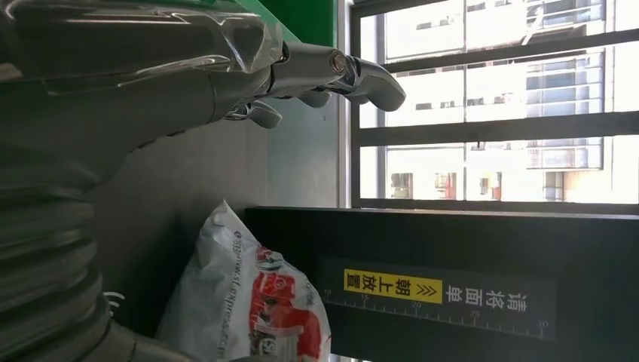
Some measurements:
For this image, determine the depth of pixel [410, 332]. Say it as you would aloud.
Twenty-nine centimetres
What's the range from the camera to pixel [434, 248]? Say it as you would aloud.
Twenty-eight centimetres
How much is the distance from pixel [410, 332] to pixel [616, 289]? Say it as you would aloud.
Fifteen centimetres
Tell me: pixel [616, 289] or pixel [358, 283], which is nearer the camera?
Pixel [616, 289]
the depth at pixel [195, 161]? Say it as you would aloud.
Twenty-eight centimetres
